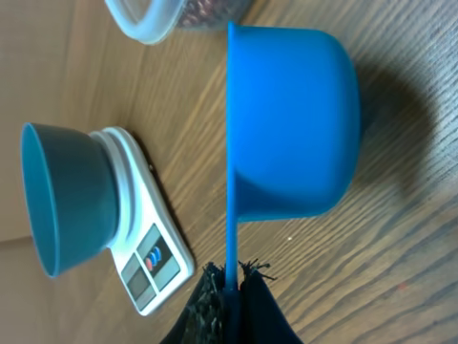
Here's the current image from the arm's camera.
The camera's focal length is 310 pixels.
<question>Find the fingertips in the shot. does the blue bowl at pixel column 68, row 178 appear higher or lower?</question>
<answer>Higher</answer>
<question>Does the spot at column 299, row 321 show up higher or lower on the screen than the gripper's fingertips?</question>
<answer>Lower</answer>
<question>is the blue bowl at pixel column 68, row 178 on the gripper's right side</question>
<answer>No</answer>
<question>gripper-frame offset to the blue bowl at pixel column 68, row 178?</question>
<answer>Left by 15.8 centimeters, down by 5.1 centimeters, forward by 17.9 centimeters</answer>
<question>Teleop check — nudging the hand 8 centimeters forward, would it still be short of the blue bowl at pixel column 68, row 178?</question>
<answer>Yes</answer>
